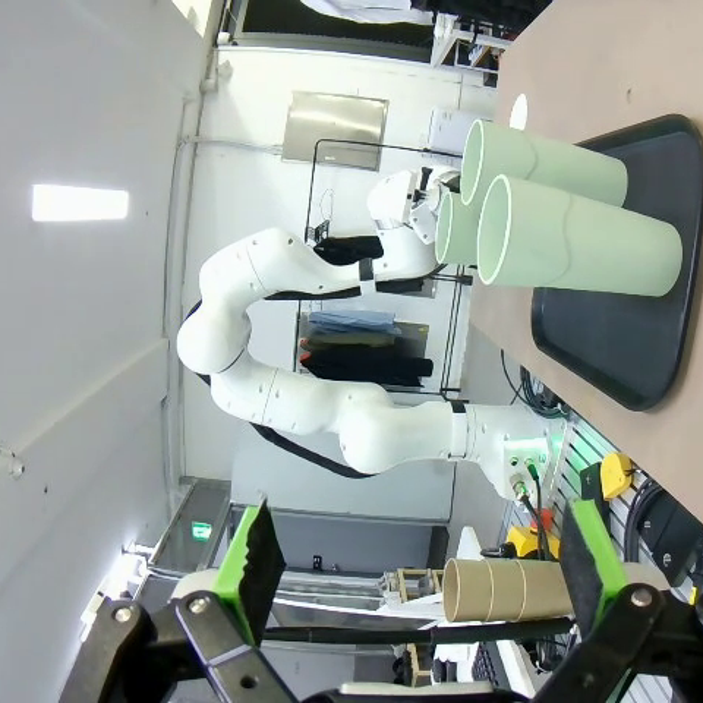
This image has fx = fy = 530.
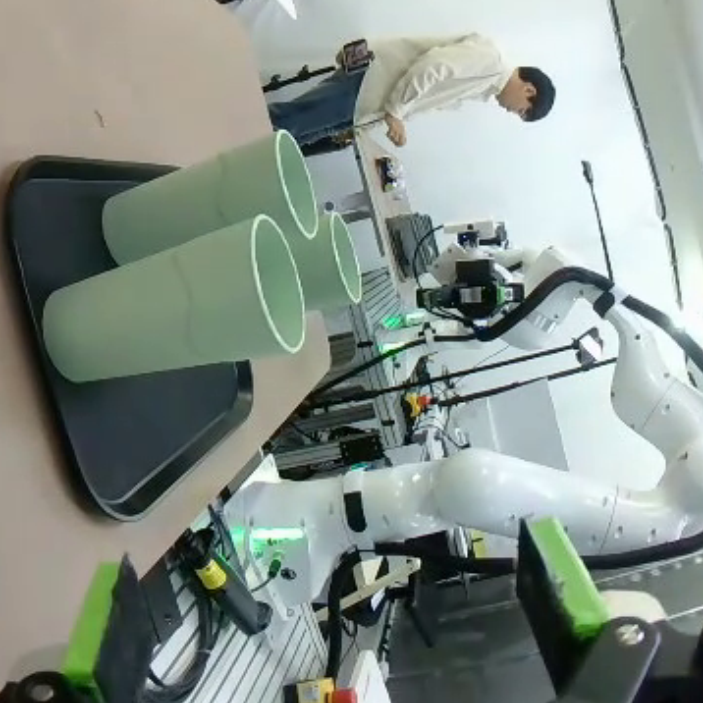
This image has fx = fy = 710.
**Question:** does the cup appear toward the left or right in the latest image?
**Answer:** left

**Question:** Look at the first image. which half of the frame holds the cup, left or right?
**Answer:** right

